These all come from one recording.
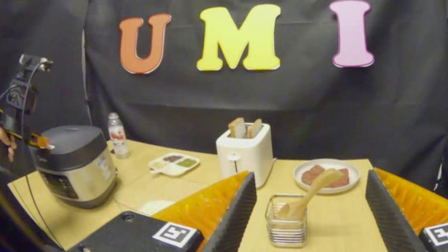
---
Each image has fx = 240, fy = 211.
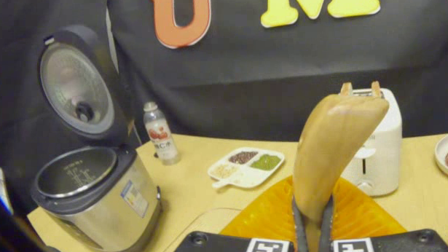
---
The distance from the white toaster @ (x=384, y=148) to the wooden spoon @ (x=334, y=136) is 11.1 inches.
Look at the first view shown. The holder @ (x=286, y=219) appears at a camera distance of 16.3 inches.
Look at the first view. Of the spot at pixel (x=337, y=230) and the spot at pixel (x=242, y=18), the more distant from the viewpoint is the spot at pixel (x=242, y=18).
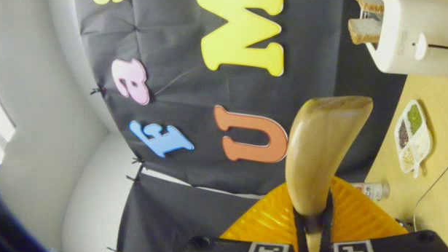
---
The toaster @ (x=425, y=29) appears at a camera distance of 7.2 inches.
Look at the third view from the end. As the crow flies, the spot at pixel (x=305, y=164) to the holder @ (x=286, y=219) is 14.7 inches.
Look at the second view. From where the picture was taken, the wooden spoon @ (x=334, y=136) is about 3.4 inches away.
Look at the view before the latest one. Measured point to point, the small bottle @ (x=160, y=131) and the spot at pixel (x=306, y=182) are 22.7 inches apart.
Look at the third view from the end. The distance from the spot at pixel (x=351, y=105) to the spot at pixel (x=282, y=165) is 14.5 inches.
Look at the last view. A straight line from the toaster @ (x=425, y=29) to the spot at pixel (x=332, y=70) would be 16.4 inches long.
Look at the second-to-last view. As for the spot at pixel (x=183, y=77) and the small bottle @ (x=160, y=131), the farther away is the spot at pixel (x=183, y=77).
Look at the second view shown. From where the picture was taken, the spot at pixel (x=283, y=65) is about 25.3 inches away.
